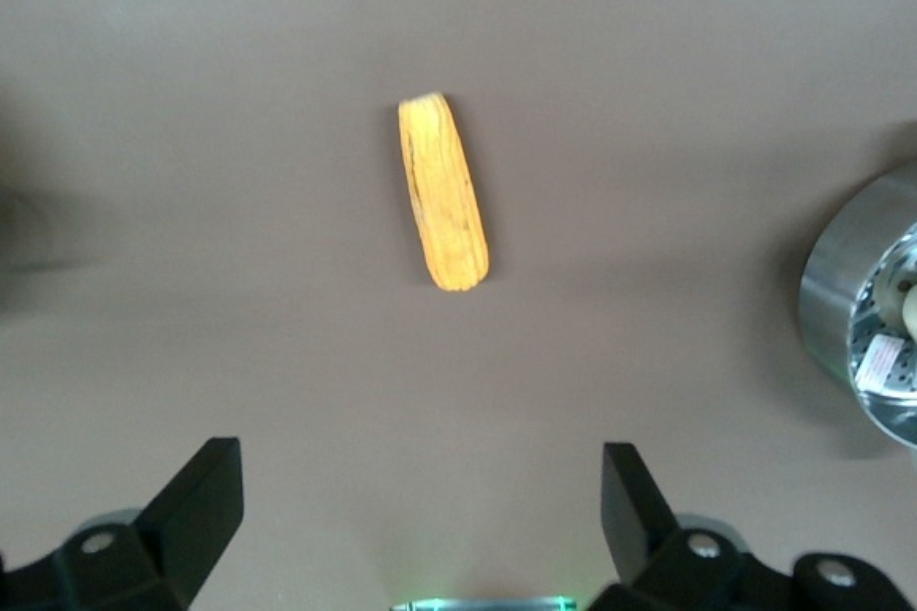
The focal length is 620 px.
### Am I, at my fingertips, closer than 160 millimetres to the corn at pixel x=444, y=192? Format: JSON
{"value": false}

